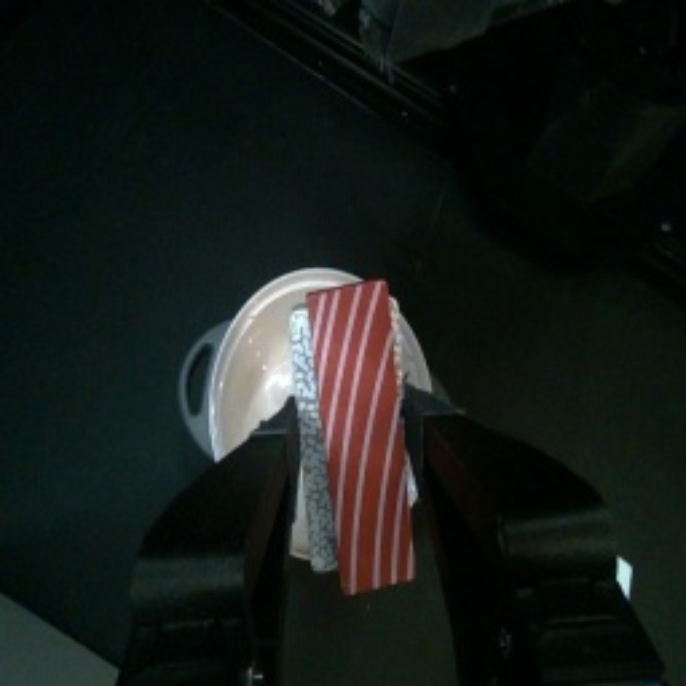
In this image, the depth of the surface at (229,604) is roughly 0.07 m.
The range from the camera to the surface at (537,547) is 0.07 m.
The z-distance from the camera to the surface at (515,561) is 0.07 m.
